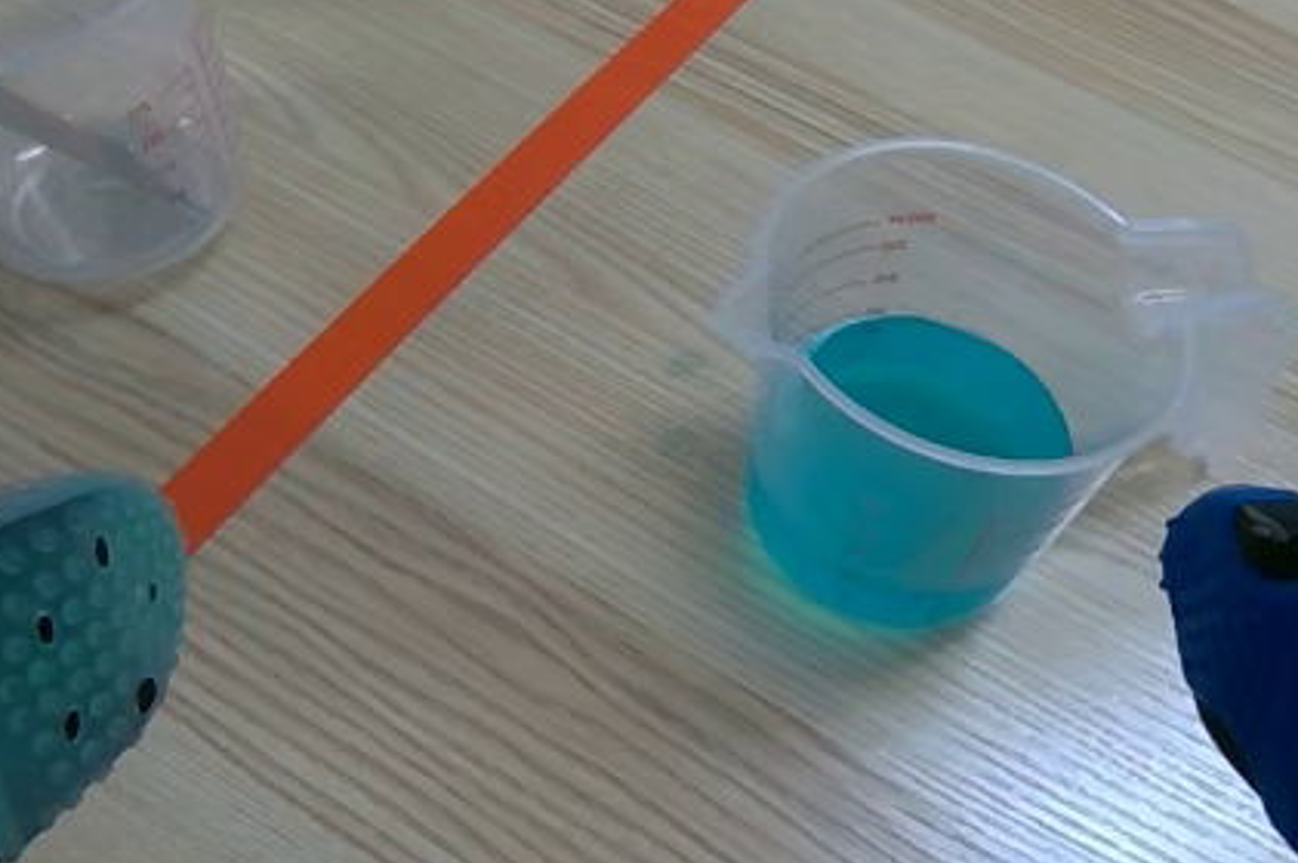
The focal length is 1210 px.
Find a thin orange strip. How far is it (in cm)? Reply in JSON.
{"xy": [297, 399], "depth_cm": 32.1}
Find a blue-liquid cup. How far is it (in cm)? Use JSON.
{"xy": [963, 334], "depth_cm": 31.0}
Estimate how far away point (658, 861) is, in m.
0.27
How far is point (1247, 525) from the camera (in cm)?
10.0
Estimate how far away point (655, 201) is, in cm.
36.8
